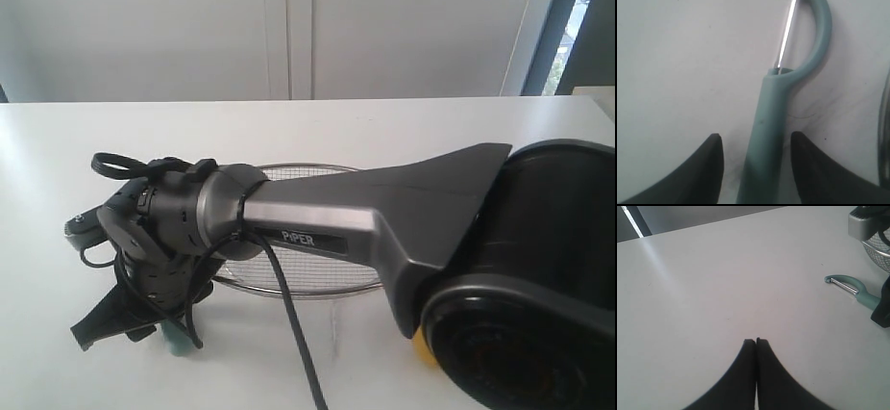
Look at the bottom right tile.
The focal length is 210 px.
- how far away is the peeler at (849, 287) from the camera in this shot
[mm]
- About 340 mm
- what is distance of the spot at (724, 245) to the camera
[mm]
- About 563 mm
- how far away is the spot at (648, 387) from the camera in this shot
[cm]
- About 26.6 cm
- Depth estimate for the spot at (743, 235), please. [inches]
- About 23.3 in
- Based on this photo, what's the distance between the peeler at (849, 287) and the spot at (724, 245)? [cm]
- About 34.5 cm
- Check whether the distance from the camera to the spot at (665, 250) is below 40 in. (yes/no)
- Yes
